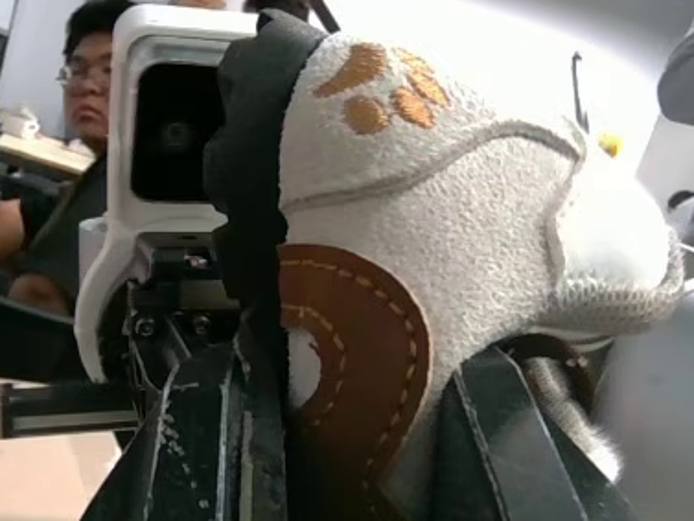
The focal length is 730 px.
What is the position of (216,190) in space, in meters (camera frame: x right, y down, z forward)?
(-0.018, -0.010, 0.097)

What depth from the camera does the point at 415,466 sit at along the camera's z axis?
7.7 centimetres

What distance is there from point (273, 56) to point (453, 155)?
0.03m

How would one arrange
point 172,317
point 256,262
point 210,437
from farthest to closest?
point 172,317 > point 256,262 > point 210,437

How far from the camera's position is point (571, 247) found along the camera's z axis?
8.7 cm

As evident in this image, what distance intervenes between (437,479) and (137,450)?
0.102 ft

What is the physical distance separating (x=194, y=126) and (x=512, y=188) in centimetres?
10.5

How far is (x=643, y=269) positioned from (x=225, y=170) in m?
0.05

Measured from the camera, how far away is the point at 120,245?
18.1cm

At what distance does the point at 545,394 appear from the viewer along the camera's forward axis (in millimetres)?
86

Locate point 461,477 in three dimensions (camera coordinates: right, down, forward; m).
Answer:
(0.011, 0.020, 0.068)

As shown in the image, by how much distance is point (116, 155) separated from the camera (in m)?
0.17

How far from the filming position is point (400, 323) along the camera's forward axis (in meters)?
0.08

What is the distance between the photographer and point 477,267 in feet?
0.27

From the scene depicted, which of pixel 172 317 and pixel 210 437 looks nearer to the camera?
pixel 210 437

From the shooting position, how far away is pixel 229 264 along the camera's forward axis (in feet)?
0.32

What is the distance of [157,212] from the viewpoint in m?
0.18

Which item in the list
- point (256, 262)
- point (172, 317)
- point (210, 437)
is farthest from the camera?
point (172, 317)

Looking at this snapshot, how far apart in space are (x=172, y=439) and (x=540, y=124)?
58mm

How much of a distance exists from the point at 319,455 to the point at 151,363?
0.10m

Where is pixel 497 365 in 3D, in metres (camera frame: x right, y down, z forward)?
(0.016, 0.011, 0.079)

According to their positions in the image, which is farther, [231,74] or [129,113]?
[129,113]

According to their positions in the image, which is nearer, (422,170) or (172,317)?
(422,170)
